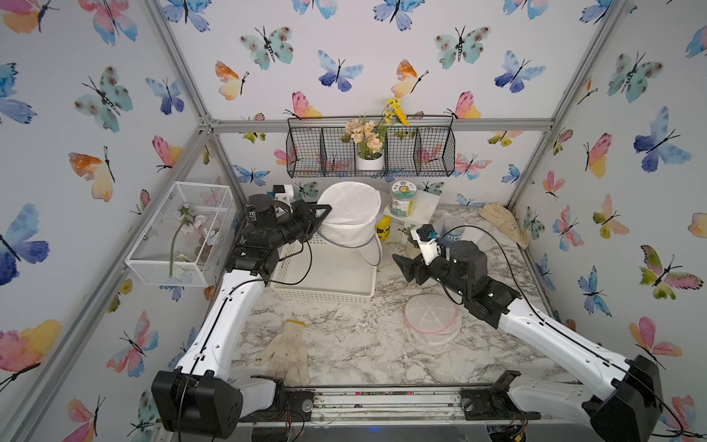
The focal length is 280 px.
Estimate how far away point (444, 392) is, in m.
0.783
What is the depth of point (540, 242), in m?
1.099
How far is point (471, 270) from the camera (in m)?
0.545
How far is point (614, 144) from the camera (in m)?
0.754
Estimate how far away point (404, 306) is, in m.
0.931
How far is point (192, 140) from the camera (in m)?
0.886
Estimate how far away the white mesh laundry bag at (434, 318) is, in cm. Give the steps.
Opposite edges: (413, 297), (454, 339)
True size ≈ 17.9 cm
Apparent size = √((454 - 413)² + (339 - 297)²) = 59 px
Distance from the camera = focal length × true size / apparent size = 280 × 17.9 / 59 = 84.9 cm
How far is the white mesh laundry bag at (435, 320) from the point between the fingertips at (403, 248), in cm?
27.4
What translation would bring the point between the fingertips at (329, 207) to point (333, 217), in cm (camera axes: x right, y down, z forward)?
1.1, 2.6, -1.0
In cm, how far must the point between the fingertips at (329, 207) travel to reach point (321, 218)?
5.7
